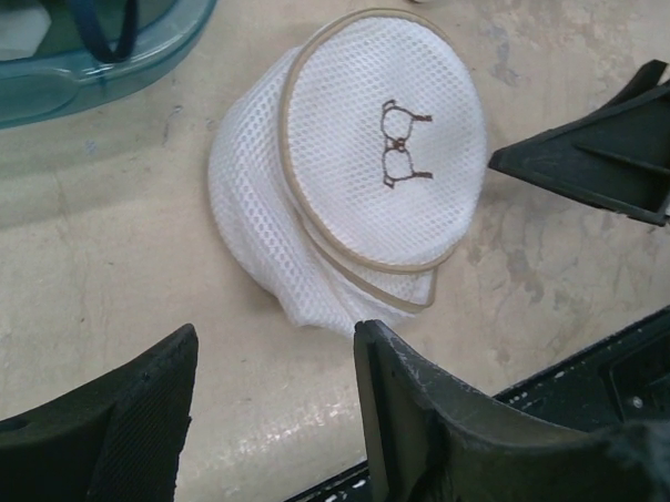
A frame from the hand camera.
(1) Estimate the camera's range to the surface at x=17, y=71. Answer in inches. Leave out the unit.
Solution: 6.7
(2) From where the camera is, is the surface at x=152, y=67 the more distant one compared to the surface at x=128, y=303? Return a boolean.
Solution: false
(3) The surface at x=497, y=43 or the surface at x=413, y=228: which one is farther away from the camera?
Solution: surface at x=497, y=43
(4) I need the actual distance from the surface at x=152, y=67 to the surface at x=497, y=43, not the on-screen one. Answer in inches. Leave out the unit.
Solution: 13.0
